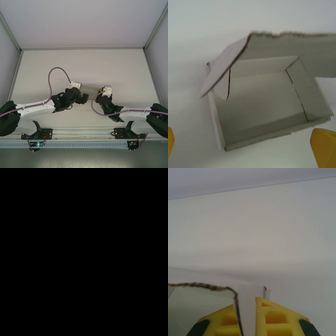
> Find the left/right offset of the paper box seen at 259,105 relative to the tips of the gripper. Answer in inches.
right 0.9 inches
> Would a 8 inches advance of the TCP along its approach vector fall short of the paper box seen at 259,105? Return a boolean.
false
